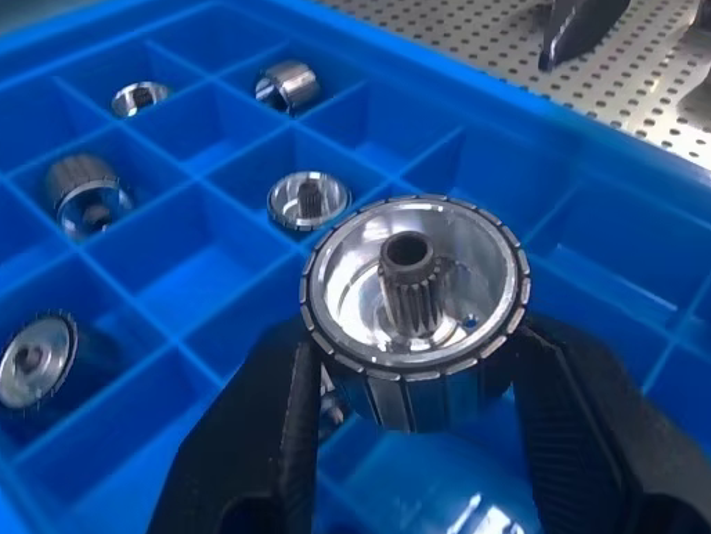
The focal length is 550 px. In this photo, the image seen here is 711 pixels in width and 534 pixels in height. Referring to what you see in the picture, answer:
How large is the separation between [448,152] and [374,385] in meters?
0.165

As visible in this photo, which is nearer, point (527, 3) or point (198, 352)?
point (198, 352)

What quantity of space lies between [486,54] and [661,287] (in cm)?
22.9

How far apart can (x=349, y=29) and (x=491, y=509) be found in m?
0.211

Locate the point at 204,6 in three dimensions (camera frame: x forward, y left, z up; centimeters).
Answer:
(29.4, 8.2, 14.1)

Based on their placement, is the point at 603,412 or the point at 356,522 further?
the point at 356,522

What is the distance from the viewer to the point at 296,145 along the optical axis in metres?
0.238

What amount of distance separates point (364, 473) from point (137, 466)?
71 millimetres

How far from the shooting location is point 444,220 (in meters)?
0.104

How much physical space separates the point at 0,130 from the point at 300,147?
0.136 metres

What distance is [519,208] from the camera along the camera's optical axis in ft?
0.774

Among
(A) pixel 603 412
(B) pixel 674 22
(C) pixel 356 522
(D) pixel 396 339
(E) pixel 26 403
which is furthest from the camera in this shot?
(B) pixel 674 22

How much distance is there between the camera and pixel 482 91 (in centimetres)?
22.2

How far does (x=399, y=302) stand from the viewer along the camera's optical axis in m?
0.092

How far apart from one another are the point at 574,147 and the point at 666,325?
76 mm

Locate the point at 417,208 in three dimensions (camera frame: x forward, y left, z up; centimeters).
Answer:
(10.6, -1.2, 1.1)

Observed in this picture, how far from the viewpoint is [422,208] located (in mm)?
105

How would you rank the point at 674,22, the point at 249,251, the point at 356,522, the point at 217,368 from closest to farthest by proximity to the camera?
1. the point at 356,522
2. the point at 217,368
3. the point at 249,251
4. the point at 674,22

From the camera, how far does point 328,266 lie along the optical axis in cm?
10.1

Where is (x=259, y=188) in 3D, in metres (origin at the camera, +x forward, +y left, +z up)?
(0.235, 0.042, 0.033)

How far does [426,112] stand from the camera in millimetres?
245

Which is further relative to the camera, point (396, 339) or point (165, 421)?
point (165, 421)

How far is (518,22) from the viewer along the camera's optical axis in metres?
0.408
